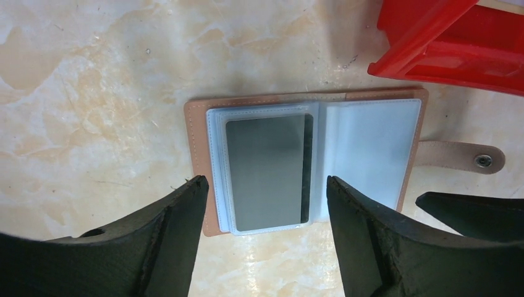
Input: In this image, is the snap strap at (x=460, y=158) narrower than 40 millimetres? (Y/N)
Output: Y.
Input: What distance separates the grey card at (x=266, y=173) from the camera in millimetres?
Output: 178
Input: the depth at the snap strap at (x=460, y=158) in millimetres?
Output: 197
